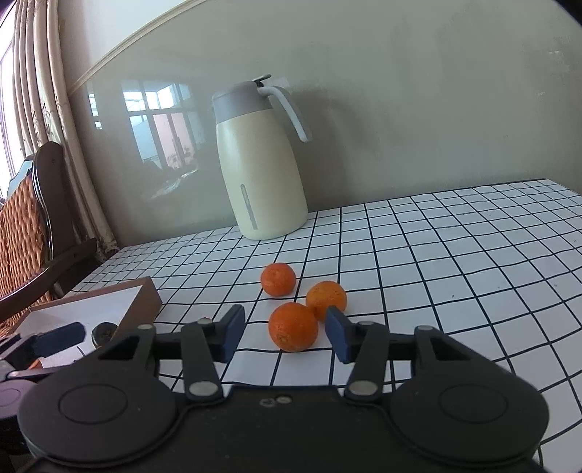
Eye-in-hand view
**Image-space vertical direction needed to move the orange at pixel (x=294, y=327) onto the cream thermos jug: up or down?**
up

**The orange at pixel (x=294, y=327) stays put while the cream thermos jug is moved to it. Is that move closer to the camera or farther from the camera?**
closer

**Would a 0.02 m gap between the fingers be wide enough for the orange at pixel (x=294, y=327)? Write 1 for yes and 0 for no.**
0

